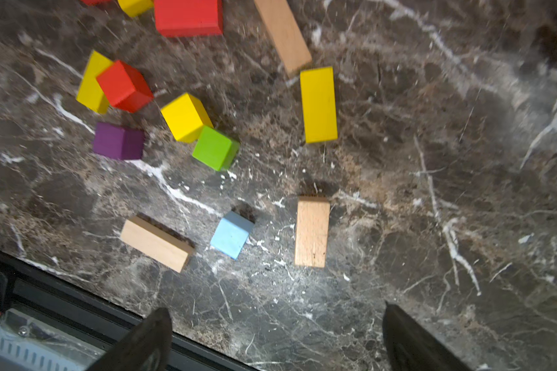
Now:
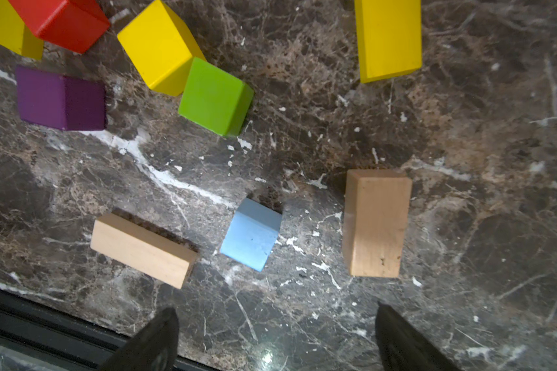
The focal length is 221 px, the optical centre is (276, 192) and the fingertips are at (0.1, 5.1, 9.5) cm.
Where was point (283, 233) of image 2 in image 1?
[255, 237]
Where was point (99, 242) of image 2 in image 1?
[126, 235]
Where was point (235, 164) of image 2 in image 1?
[225, 188]
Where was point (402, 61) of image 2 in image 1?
[325, 134]
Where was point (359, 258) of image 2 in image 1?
[299, 252]
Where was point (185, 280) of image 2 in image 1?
[183, 269]
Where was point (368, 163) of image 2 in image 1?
[311, 192]
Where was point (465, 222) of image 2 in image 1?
[375, 236]
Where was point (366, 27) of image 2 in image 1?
[305, 114]
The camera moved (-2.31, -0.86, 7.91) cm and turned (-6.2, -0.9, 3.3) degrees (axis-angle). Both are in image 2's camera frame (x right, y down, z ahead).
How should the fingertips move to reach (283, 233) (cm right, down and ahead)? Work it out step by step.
In image 1: (255, 237)
Lens distortion: small
Corrected for the turn = (255, 237) rotated by (6.2, 0.9, -3.3) degrees = (261, 214)
Disparity in x = 261 - 283 = -22 px
Pixels from centre = 261 - 276 = -15 px
Depth = (focal length * move right - pixels from centre * move ahead) / disparity = (221 * (-2.31) - (-15) * 7.91) / (-22) = (-510.51 - (-118.65)) / (-22) = -391.86 / (-22) = 17.8 cm
Right of the camera ≈ 0.6 cm
Down from the camera ≈ 3.1 cm
From the fingertips = (right, down, depth) - fingertips = (0.6, 3.1, 17.8) - (0.1, 5.1, 9.5) = (0.5, -2.0, 8.3) cm
Between the fingers? no
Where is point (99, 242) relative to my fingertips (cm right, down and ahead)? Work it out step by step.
In image 1: (126, 235)
Lens distortion: small
Corrected for the turn = (126, 235) rotated by (6.2, 0.9, -3.3) degrees = (135, 218)
Disparity in x = 135 - 99 = 36 px
Pixels from centre = 135 - 276 = -141 px
Depth = (focal length * move right - pixels from centre * move ahead) / disparity = (221 * (-2.31) - (-141) * 7.91) / 36 = (-510.51 - (-1115.31)) / 36 = 604.8 / 36 = 16.8 cm
Right of the camera ≈ -13.5 cm
Down from the camera ≈ 3.5 cm
From the fingertips = (right, down, depth) - fingertips = (-13.5, 3.5, 16.8) - (0.1, 5.1, 9.5) = (-13.6, -1.6, 7.3) cm
Between the fingers? no
